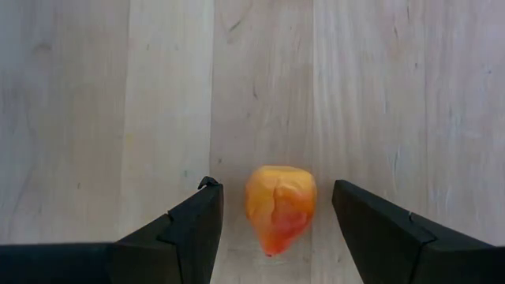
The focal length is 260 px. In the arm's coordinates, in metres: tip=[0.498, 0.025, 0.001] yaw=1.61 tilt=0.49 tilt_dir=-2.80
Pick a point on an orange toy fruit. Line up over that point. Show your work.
Orange toy fruit: at (281, 192)
Where the gripper would land: (278, 189)
Offset right in the image ≈ 0.002 m
Offset up in the image ≈ 0.000 m
Image right, in the arm's axes = (cos(yaw), sin(yaw)) = (cos(1.61), sin(1.61)) = (-0.039, 0.999)
Image up, in the arm's axes = (-sin(yaw), cos(yaw)) = (-0.999, -0.039)
Move = offset right * image right + offset up * image up = 0.002 * (-0.039, 0.999) + 0.000 * (-0.999, -0.039) = (0.000, 0.002) m
Goal = tip + move = (0.498, 0.025) + (0.000, 0.002) = (0.498, 0.027) m
Length of the move = sqrt(0.000^2 + 0.002^2) = 0.002 m
Lined up to begin with (within 0.02 m)? 0.002 < 0.02, so yes
